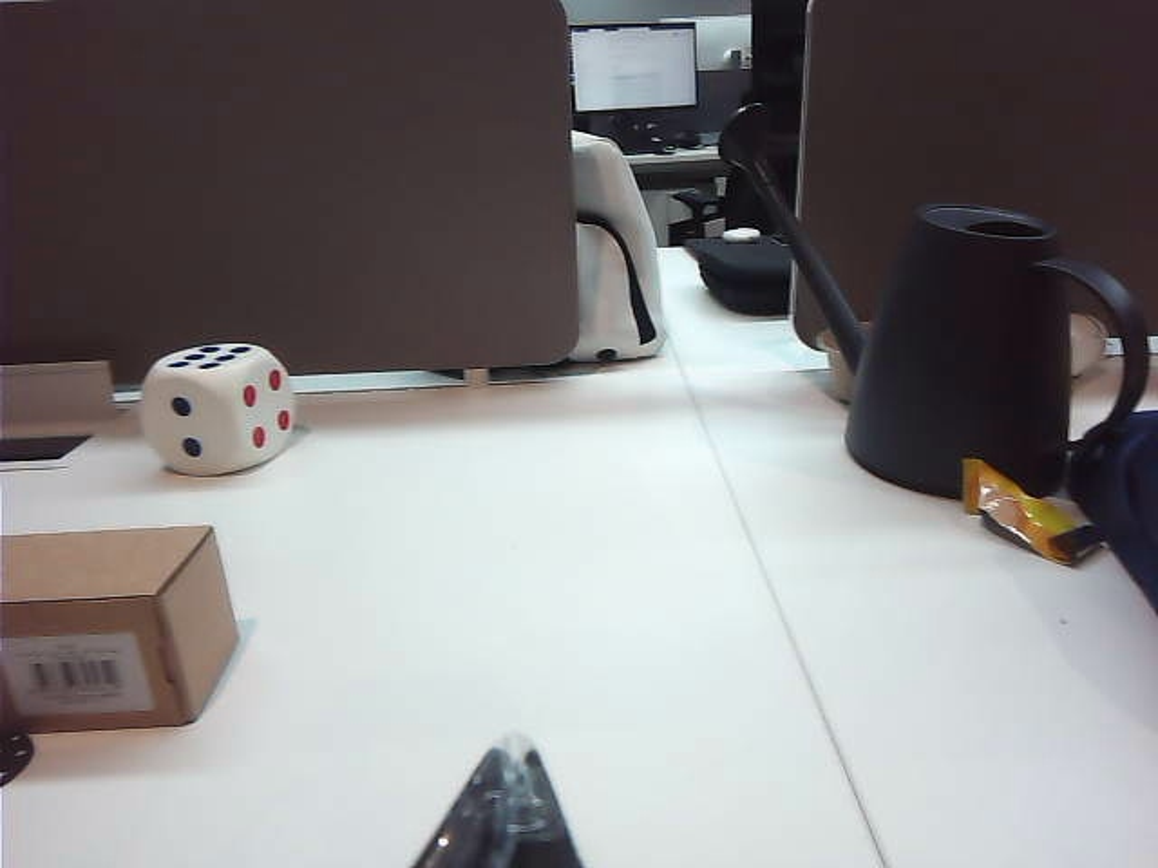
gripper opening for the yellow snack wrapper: 0.029 m
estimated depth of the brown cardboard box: 0.349 m
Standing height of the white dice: 0.080 m
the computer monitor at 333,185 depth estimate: 0.699 m
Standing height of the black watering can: 0.206 m
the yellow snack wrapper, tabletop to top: 0.024 m
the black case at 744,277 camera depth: 0.978 m
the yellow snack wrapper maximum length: 0.079 m
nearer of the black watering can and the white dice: The black watering can
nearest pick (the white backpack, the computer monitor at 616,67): The white backpack
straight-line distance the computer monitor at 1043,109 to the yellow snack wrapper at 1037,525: 0.384 m
